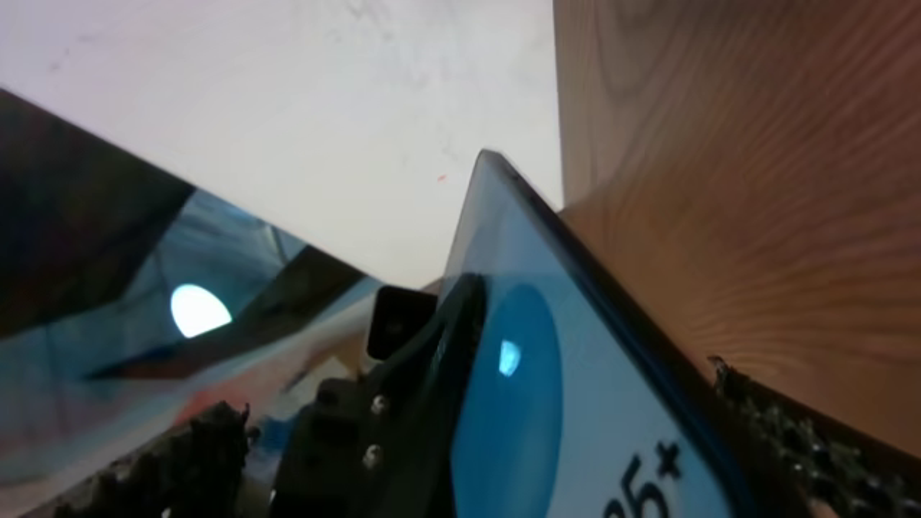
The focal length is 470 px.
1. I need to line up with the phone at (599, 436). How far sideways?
Right: 2.0 cm.
